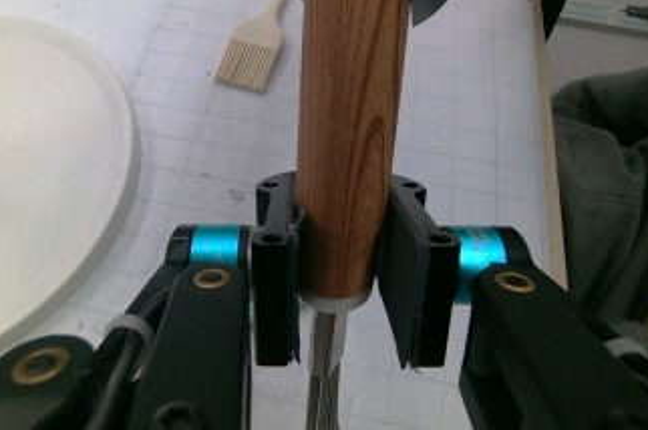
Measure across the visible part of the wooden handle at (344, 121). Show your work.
Real size ≈ 1.7 cm
Edges: (298, 120), (395, 124)
Apparent size = √((395 - 298)² + (124 - 120)²) = 97 px
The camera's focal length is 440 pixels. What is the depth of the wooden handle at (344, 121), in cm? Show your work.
Distance from the camera = focal length × real size / apparent size = 440 × 1.7 / 97 = 7.7 cm
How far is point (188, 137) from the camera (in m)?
0.244
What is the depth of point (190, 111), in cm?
25.2
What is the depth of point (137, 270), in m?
0.211
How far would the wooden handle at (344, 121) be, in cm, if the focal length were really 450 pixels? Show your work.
Distance from the camera = focal length × real size / apparent size = 450 × 1.7 / 97 = 7.9 cm
